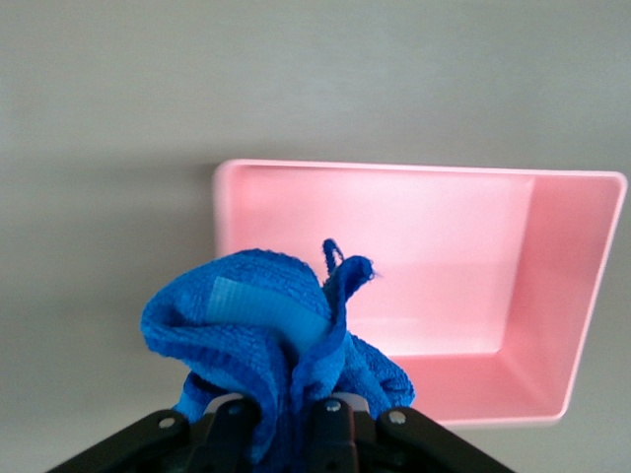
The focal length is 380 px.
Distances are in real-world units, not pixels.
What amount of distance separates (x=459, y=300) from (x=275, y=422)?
0.359 metres

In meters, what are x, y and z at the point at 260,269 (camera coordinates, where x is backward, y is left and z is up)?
(-0.132, 0.020, -0.011)

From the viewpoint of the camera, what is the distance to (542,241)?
38.7cm

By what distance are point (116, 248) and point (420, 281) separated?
0.313 metres

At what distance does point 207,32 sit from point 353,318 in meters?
0.311

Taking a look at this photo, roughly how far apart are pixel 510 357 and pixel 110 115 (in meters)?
0.486

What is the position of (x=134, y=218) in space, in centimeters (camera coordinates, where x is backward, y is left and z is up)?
(-36.4, 17.6, 1.9)

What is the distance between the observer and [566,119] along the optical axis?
0.377m

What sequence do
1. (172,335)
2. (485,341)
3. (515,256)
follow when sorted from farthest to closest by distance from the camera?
1. (485,341)
2. (515,256)
3. (172,335)

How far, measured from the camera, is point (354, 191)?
37.8cm

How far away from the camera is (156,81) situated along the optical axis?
0.331m

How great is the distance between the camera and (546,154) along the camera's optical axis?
1.265ft

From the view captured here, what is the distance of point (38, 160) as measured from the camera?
0.340m

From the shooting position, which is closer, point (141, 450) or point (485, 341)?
point (141, 450)

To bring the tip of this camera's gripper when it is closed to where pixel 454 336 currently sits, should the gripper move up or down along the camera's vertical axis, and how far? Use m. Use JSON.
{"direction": "down", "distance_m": 0.054}

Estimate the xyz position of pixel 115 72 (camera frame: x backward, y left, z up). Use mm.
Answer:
(-326, 174, 143)

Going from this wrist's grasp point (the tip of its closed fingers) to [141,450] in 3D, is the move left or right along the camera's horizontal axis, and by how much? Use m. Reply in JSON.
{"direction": "left", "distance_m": 0.035}

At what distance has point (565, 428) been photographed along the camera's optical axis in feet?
1.638

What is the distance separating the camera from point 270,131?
35.3 cm

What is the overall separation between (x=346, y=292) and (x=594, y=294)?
294mm

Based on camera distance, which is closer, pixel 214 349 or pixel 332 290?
pixel 214 349

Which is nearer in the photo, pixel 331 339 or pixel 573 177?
pixel 331 339

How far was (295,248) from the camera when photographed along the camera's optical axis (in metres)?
0.389

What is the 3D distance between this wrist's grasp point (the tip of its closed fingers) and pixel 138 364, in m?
0.316

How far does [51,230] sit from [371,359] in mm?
344

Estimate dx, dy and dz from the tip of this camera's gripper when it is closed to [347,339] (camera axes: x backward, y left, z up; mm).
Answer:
(23, -22, 22)

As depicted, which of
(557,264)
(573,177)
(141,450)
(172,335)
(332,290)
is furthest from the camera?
(557,264)
